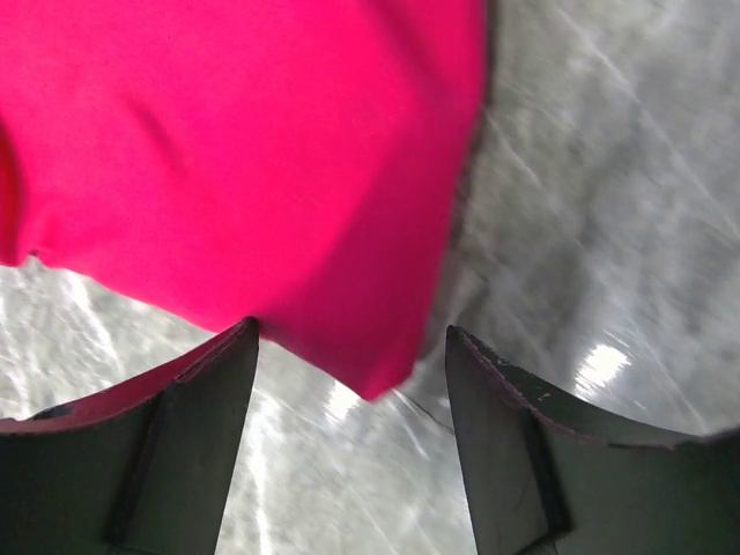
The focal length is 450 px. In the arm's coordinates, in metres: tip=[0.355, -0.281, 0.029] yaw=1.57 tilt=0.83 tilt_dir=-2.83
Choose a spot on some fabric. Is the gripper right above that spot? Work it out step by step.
Fabric: at (227, 161)
Going straight down, the gripper lands at: (358, 329)
Gap right in the picture ≈ -0.047 m
Gap up in the picture ≈ 0.058 m
Picture right, in the arm's axes = (cos(yaw), sin(yaw)) = (cos(1.57), sin(1.57)) = (0.001, 1.000)
Picture up, in the arm's axes = (-sin(yaw), cos(yaw)) = (-1.000, 0.001)
Move = gap right × picture right + gap up × picture up = -0.047 × (0.001, 1.000) + 0.058 × (-1.000, 0.001) = (-0.058, -0.047) m
Target = tip + move = (0.355, -0.281) + (-0.058, -0.047) = (0.297, -0.328) m
Length of the move = √((-0.058)² + (-0.047)²) = 0.075 m
Lined up (within 0.02 m)? 0.075 ≥ 0.02, so no
